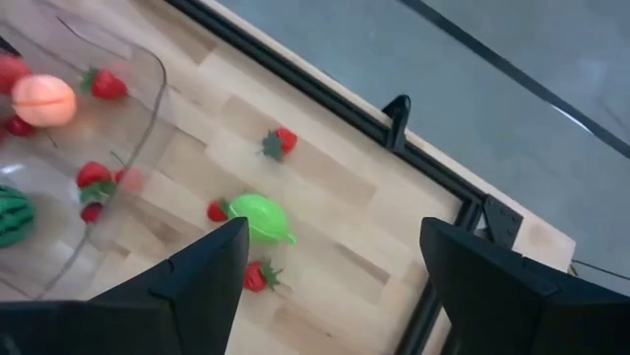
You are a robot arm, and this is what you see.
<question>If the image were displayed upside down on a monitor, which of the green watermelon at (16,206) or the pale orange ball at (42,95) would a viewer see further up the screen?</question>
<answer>the green watermelon</answer>
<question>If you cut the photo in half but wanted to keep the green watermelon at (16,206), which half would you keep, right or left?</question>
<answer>left</answer>
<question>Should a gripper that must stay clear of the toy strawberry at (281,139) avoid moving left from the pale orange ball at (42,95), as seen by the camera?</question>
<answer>no</answer>
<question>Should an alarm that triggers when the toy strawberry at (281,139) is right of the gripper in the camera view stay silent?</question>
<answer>yes</answer>
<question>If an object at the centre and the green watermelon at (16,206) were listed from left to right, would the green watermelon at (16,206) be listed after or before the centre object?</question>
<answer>before</answer>
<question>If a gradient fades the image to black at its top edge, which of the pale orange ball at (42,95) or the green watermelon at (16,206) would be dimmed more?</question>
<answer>the pale orange ball</answer>
